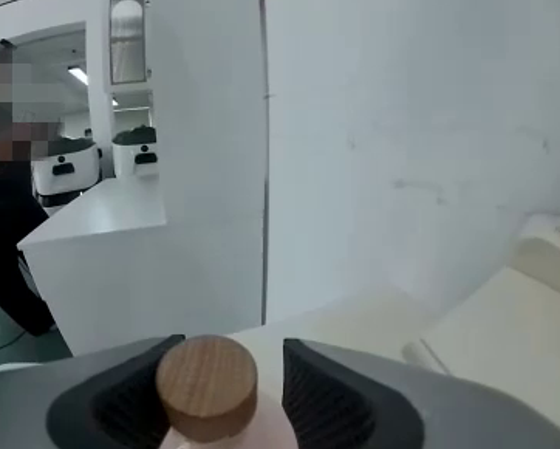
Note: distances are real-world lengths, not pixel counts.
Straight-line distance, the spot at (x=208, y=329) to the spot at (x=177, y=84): 64.2 centimeters.
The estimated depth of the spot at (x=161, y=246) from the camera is 49.3 centimeters.
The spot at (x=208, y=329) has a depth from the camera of 63.4 centimeters.
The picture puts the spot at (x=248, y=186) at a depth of 54.6 centimeters.
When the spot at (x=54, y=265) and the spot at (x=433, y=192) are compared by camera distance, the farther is the spot at (x=54, y=265).
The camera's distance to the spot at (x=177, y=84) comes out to 39.9 centimeters.
